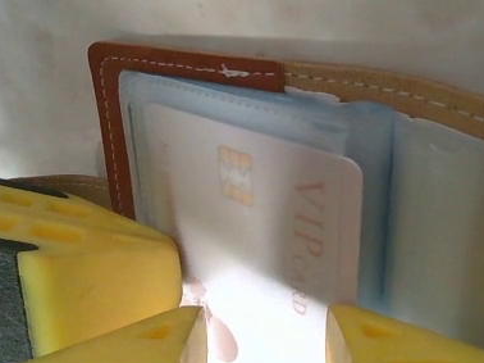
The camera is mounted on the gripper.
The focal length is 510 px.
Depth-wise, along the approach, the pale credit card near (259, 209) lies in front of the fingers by 1.4 cm.
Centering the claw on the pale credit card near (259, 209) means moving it 0.1 cm left and 1.7 cm up.
